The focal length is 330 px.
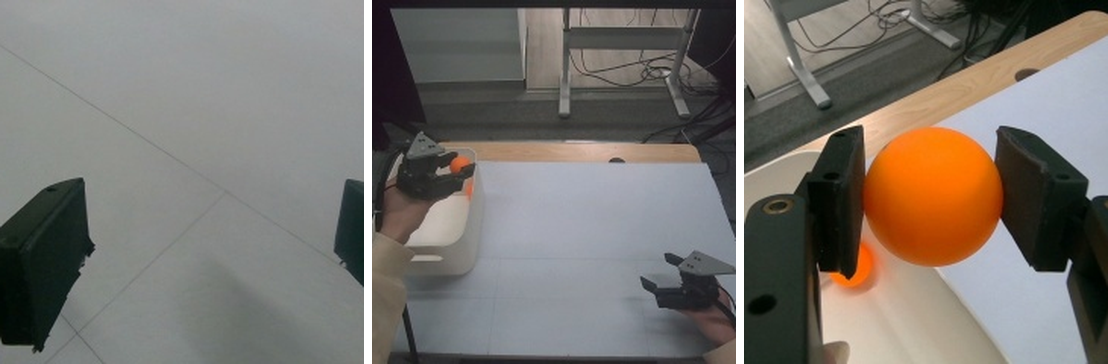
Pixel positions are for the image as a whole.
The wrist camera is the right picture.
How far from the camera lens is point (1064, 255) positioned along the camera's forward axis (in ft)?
0.29

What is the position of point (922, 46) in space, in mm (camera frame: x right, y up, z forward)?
(-25, 792, 1916)

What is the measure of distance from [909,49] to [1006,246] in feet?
5.86

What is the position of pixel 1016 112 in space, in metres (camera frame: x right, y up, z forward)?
(0.122, 0.094, 0.456)

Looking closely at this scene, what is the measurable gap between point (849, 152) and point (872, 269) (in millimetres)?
235

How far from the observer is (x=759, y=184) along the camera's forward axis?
0.22m

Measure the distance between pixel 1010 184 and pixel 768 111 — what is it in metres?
1.75

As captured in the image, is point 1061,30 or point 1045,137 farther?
point 1061,30

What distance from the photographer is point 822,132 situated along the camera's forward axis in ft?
4.87

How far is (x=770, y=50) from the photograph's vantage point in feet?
6.54

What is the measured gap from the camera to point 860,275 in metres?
0.30

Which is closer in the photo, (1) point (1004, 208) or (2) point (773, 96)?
(1) point (1004, 208)

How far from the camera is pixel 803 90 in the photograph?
5.605 feet

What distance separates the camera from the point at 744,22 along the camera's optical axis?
2291 millimetres

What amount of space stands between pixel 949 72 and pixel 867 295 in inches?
62.56

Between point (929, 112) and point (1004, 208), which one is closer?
point (1004, 208)

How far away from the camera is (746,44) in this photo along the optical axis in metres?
2.07
